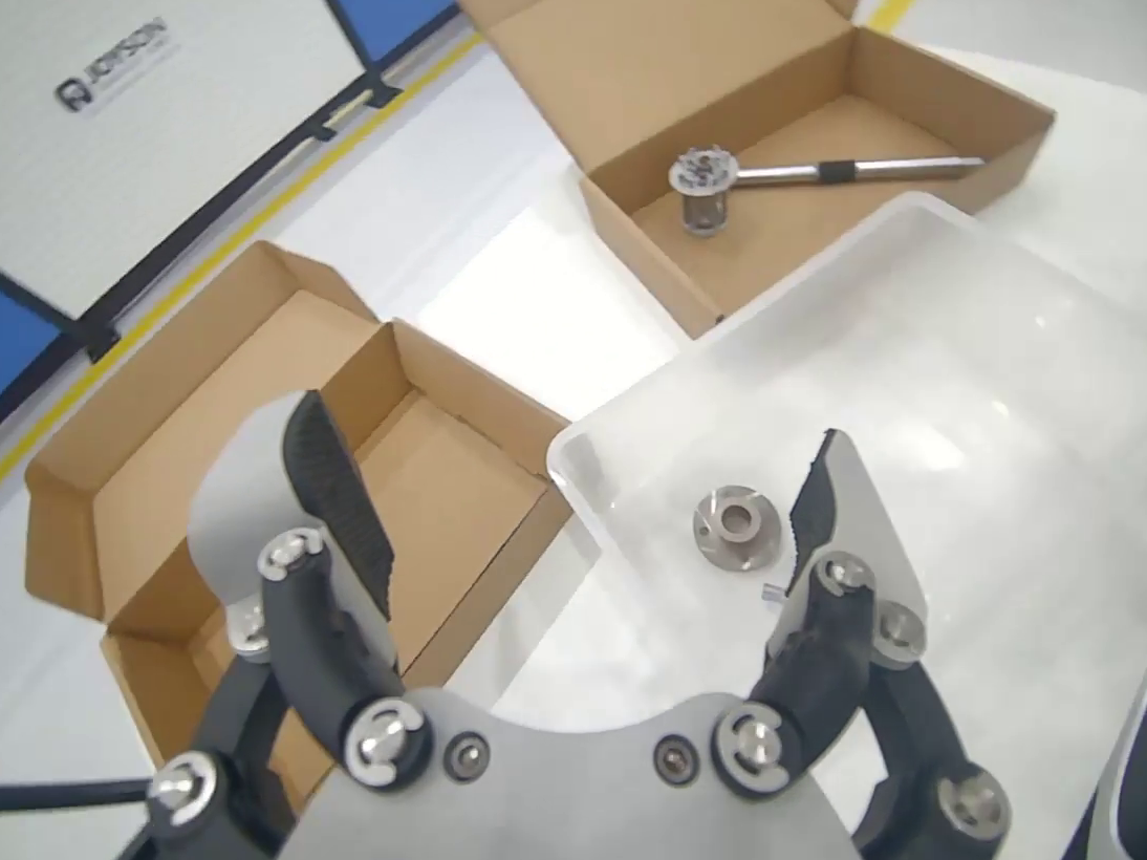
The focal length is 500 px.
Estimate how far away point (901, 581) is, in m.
0.08
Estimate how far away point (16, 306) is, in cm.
151.1
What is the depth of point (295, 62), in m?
1.81
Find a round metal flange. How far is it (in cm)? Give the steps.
Position in the image: (739, 528)
Endpoints: (739, 486), (739, 571)
Size in the image = 571 − 486 = 85 px
True size ≈ 5.4 cm
Depth = focal length × true size / size in the image = 500 × 5.4 / 85 = 31.8 cm
